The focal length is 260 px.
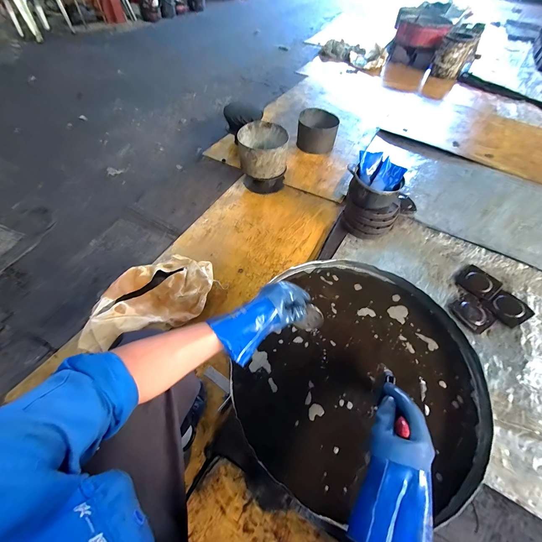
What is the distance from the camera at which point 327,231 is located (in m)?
1.420

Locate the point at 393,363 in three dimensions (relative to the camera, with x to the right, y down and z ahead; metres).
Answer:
(0.291, 0.219, 0.619)

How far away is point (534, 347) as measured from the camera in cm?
109.6

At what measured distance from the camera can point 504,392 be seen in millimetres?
970

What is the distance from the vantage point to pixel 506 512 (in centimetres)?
77.4

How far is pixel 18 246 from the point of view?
1.171 meters

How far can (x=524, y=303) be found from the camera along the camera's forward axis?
116.6 centimetres

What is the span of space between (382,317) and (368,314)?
37mm

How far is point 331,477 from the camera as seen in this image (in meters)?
0.486

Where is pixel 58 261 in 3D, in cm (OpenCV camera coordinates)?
(-95.3, -4.0, 116.6)

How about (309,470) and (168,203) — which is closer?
(309,470)

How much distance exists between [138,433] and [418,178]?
2006mm

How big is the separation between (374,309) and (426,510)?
42.6 cm

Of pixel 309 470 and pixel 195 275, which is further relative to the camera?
pixel 195 275

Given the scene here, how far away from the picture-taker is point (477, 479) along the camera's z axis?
0.485 metres

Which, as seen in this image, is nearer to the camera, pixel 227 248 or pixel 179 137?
pixel 227 248

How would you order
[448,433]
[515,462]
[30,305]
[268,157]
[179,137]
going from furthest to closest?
[179,137], [268,157], [30,305], [515,462], [448,433]

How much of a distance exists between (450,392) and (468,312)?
2.448ft

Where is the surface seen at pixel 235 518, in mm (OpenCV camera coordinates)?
(-97, 685, 720)

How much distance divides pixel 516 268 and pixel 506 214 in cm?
51.8

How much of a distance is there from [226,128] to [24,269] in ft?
4.772

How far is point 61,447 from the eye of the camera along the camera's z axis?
0.269m

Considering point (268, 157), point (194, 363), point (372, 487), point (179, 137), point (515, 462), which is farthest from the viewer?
point (179, 137)
